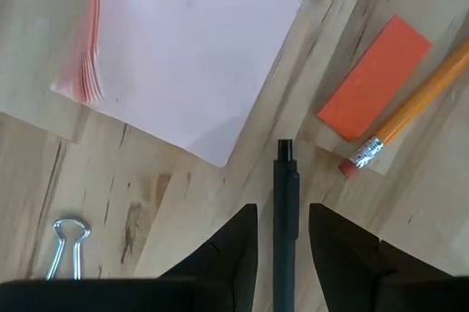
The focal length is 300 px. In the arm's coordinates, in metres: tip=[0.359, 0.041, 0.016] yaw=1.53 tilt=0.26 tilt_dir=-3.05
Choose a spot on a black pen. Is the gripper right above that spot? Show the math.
Black pen: pixel (283, 194)
Spot straight below the gripper: (285, 200)
Gap right in the picture: about -0.001 m
Gap up in the picture: about 0.003 m
Picture right, in the arm's axes = (cos(yaw), sin(yaw)) = (cos(1.53), sin(1.53)) = (0.041, 0.999)
Picture up, in the arm's axes = (-sin(yaw), cos(yaw)) = (-0.999, 0.041)
Move = gap right * picture right + gap up * picture up = -0.001 * (0.041, 0.999) + 0.003 * (-0.999, 0.041) = (-0.003, -0.001) m
Goal = tip + move = (0.359, 0.041) + (-0.003, -0.001) = (0.356, 0.040) m
Length of the move = sqrt((-0.003)^2 + (-0.001)^2) = 0.003 m
Lined up (within 0.02 m)? 0.003 < 0.02, so yes
